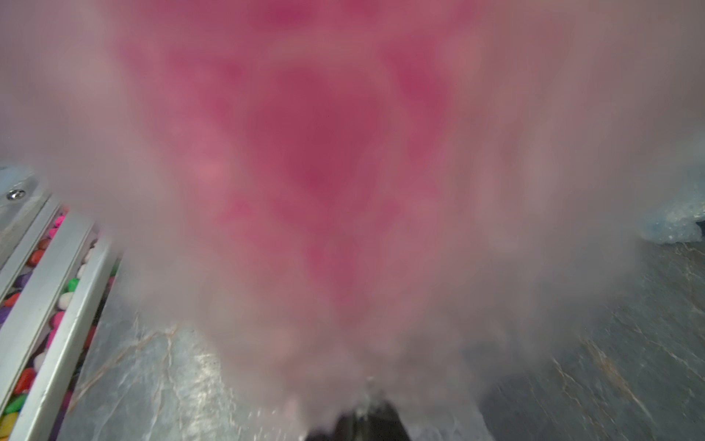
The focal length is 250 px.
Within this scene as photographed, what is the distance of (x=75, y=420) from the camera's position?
120 millimetres

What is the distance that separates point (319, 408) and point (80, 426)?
0.143 m

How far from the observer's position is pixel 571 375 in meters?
0.148

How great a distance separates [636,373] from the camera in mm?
151

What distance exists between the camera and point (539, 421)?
13.3 cm

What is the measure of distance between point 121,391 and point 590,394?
25.7cm

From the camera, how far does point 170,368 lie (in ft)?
0.442

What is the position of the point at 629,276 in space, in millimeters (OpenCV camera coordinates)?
(215, 45, 193)

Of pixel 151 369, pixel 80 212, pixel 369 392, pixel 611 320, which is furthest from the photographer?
pixel 80 212

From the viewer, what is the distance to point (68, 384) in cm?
12.8

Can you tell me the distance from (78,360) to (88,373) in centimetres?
1.1

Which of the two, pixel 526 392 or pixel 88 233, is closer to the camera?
pixel 526 392

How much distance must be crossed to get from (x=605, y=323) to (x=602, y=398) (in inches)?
1.96

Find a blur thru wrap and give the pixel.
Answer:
(534, 267)

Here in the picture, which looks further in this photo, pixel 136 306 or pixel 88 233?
pixel 88 233

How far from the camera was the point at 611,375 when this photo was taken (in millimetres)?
150

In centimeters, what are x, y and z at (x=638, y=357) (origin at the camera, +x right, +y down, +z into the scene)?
(18.1, 8.5, 15.7)

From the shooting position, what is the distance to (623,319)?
0.172 metres
